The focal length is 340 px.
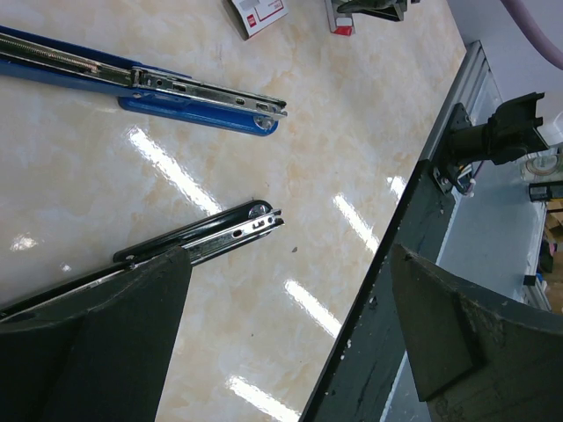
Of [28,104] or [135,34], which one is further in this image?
[135,34]

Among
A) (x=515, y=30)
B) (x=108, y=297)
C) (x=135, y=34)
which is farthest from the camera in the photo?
(x=515, y=30)

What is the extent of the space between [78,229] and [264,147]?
184 millimetres

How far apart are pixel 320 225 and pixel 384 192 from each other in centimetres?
14.0

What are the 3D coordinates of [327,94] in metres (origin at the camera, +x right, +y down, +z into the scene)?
(0.051, -0.143, 0.420)

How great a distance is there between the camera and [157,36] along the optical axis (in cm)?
28.3

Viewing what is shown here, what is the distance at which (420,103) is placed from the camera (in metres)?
0.572

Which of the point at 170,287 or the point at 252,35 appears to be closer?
the point at 170,287

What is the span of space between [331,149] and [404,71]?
23.4 cm

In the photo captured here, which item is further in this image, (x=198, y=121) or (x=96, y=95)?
(x=198, y=121)

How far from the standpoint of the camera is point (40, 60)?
21.0 centimetres

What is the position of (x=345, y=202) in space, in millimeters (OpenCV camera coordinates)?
(74, -11, 431)

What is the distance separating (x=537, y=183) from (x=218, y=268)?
0.917 metres

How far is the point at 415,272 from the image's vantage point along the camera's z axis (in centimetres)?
11.7

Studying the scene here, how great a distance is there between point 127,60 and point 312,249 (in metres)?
0.255

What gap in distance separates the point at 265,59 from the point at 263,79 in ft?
0.074

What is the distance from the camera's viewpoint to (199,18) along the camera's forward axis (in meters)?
0.310

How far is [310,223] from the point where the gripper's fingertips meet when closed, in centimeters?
24.3

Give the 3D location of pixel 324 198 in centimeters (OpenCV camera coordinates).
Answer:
(4.5, -1.6, 40.6)

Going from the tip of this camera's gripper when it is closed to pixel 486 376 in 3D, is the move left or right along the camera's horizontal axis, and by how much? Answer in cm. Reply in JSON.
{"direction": "right", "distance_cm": 4.3}

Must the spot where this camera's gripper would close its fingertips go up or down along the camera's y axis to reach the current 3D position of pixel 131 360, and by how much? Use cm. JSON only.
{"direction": "down", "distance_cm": 2.3}

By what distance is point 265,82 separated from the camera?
1.170 ft

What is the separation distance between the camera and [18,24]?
8.82 inches

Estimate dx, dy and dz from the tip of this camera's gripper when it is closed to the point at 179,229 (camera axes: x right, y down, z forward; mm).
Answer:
(-90, -4, 137)

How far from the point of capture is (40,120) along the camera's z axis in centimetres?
22.9

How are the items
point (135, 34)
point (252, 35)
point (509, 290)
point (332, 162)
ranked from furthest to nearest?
point (509, 290), point (332, 162), point (252, 35), point (135, 34)

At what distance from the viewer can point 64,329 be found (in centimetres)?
6.9
